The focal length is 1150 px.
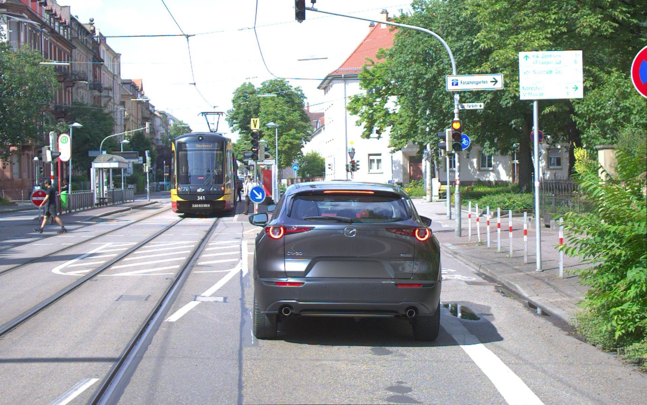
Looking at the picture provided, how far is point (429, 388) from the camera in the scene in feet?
28.4

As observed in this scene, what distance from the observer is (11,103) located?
238 ft

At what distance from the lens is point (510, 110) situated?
1925 inches

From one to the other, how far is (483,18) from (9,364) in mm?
39932

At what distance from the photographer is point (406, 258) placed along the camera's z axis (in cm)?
1049

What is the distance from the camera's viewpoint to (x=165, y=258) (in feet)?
72.1

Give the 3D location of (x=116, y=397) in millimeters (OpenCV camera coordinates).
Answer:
(-1431, 1382, 8068)

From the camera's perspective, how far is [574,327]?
1319 cm

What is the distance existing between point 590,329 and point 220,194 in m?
35.2

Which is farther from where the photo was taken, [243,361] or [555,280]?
[555,280]

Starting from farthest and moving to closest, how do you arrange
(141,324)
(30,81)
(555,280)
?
(30,81) > (555,280) > (141,324)

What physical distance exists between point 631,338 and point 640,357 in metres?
0.35

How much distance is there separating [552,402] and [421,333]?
243 centimetres

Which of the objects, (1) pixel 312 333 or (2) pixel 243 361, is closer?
(2) pixel 243 361

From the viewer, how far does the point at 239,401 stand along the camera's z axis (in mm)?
7926

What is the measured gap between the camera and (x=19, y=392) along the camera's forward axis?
8.26m

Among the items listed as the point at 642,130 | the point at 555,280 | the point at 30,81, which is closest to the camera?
the point at 555,280

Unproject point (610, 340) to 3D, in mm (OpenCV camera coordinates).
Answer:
(2789, 1356, 11146)

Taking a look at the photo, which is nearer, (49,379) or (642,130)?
(49,379)

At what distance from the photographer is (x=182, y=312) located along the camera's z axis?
13.1m

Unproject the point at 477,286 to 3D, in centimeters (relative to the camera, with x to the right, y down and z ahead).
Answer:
(235, 132, 1741)

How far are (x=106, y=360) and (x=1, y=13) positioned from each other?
235ft

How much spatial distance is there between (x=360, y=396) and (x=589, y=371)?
8.21ft
